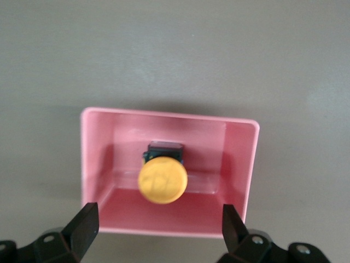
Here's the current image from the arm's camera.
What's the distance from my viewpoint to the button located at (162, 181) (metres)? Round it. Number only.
0.17
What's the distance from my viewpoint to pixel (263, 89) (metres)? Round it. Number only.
0.24
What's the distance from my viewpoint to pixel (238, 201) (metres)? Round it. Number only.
0.20
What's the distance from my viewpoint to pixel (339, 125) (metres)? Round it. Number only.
0.25
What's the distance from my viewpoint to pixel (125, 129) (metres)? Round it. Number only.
0.24
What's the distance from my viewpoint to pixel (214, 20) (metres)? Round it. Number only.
0.23
